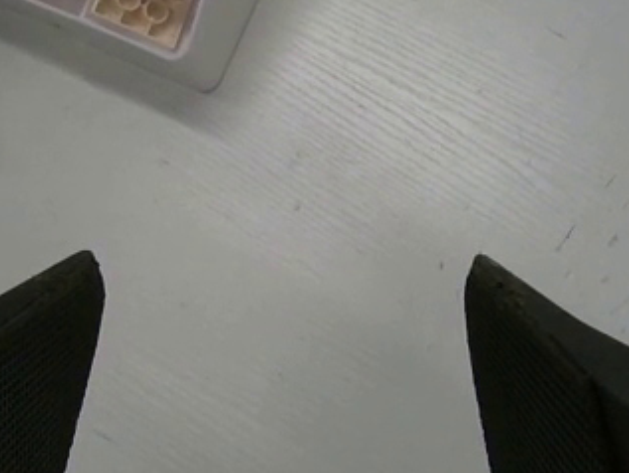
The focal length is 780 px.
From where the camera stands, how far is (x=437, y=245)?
412 mm

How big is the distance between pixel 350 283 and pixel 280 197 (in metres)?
0.059

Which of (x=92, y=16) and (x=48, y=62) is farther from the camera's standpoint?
(x=48, y=62)

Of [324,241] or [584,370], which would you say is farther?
[324,241]

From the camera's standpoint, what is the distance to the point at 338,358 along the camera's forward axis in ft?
1.354

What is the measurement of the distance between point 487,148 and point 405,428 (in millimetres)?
152

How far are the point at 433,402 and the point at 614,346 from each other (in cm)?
31.5

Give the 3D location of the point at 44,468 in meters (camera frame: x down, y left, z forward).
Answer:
(0.036, 0.042, 0.122)

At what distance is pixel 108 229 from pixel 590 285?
0.258 metres

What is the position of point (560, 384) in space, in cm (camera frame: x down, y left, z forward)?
(1.8, -3.0, 9.5)

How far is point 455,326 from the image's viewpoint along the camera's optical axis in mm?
409

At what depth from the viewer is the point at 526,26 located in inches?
16.33

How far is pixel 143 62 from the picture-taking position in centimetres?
40.9

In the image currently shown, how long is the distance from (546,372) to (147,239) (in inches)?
13.61

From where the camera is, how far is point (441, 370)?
408 millimetres

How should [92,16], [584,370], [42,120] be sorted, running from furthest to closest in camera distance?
[42,120]
[92,16]
[584,370]

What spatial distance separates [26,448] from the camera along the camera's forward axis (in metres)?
0.115

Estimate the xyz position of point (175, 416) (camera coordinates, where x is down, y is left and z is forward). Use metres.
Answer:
(0.094, 0.073, 0.417)

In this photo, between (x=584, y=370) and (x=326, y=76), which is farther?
(x=326, y=76)

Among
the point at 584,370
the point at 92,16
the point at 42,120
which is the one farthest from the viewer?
the point at 42,120

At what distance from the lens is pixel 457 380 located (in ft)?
1.336

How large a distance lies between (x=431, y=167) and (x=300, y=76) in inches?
3.43

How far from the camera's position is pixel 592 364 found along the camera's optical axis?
0.308 feet
